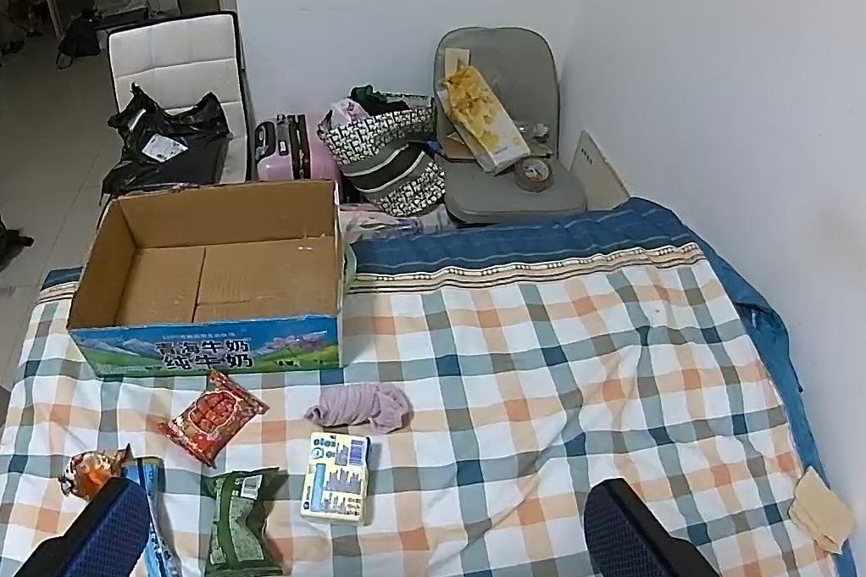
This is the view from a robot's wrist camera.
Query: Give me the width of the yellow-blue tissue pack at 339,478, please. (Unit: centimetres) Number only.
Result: 6.1
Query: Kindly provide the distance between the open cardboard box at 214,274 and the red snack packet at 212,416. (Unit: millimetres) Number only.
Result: 246
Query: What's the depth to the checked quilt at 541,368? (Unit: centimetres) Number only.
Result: 64.7
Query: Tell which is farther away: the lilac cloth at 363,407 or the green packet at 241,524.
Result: lilac cloth
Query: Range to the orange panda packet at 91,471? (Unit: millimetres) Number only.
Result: 517
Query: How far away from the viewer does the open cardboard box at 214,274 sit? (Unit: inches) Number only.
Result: 29.6
